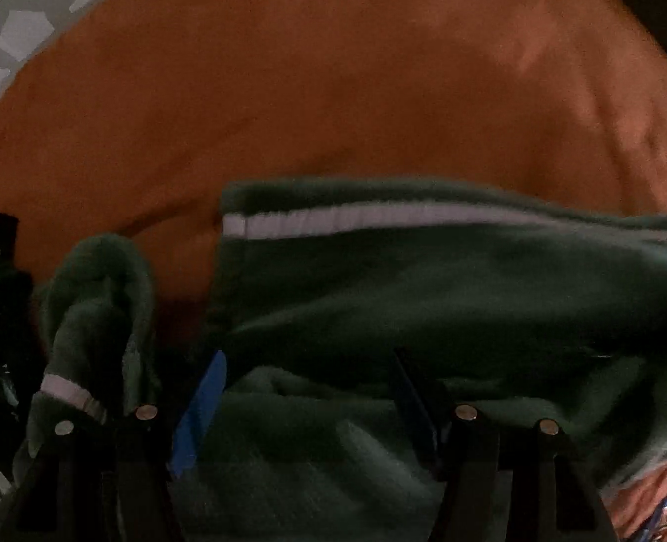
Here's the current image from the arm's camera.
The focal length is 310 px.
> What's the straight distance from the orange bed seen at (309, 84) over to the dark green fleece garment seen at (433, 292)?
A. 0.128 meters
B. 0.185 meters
B
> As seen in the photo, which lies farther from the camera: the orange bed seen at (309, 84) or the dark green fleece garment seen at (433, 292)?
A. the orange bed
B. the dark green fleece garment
A
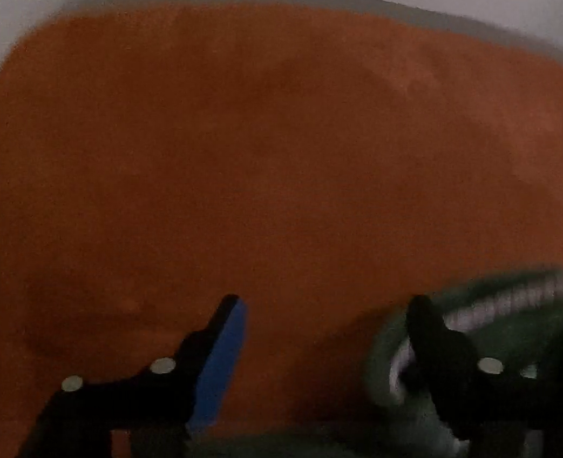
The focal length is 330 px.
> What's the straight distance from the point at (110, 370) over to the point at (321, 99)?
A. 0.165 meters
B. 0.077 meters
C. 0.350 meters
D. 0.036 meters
C
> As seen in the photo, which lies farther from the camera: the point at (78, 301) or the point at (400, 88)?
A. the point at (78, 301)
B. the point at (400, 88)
B
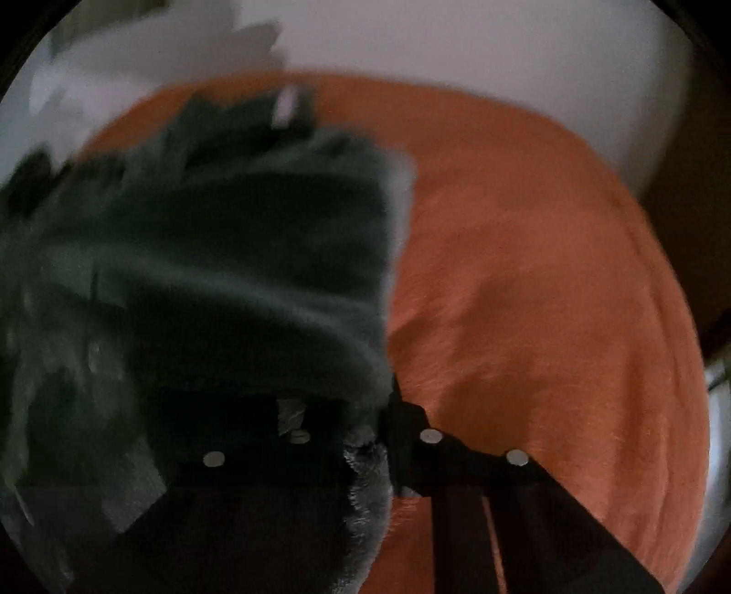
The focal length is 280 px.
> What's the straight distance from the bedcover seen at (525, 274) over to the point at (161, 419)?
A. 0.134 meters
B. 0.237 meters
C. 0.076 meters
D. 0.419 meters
B
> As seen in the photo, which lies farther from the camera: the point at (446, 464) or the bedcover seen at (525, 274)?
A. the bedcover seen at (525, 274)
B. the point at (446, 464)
A
